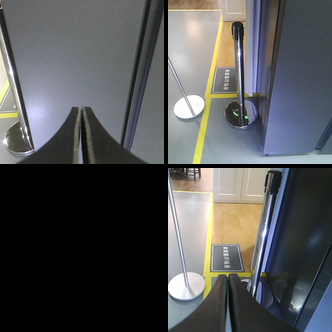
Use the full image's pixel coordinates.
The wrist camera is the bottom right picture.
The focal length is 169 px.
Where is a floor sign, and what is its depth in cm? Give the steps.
Position in the image: (226, 257)
Edge pixels: (211, 258), (241, 258)
Apparent span = 241 − 211 = 30 px
Real span ≈ 29.6 cm
Distance = focal length × real span ÷ apparent span = 169 × 29.6 ÷ 30 = 166.7 cm
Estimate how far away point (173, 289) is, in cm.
122.1
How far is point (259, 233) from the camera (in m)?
0.968
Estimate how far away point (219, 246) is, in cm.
181.4
